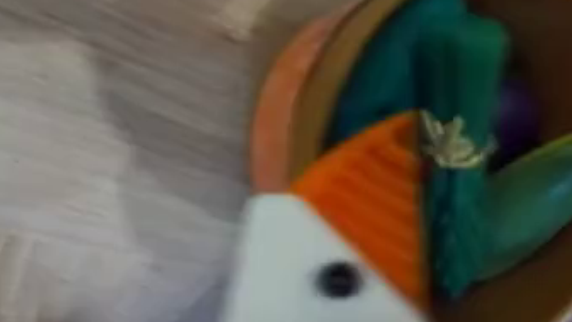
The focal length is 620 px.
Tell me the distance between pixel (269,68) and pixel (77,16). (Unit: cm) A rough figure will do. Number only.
8

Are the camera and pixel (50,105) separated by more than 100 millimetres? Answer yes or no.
Yes

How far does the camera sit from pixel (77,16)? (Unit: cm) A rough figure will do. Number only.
24

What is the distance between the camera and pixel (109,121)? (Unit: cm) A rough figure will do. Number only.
25

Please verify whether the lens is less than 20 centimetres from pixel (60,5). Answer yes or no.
No

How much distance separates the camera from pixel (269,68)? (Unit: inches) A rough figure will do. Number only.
11

